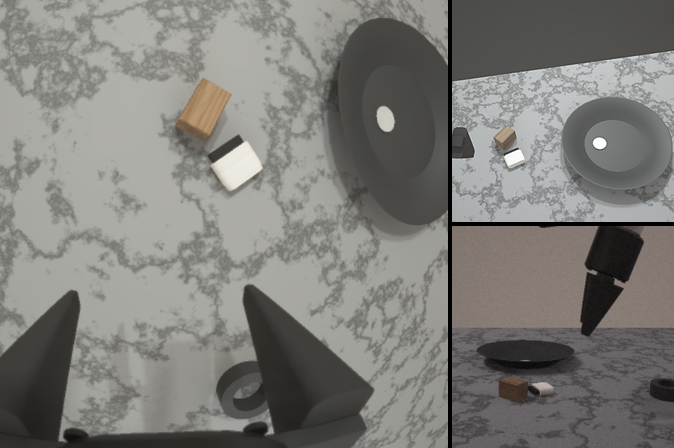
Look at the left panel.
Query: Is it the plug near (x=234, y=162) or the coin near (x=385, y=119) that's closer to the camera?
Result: plug
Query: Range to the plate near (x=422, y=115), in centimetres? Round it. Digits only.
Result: 27
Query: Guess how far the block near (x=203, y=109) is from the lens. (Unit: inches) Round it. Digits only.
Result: 8
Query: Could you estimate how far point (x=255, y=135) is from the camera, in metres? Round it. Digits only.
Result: 0.23
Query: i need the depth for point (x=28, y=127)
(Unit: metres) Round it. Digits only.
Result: 0.19
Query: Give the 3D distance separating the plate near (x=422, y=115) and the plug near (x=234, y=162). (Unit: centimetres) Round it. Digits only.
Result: 22
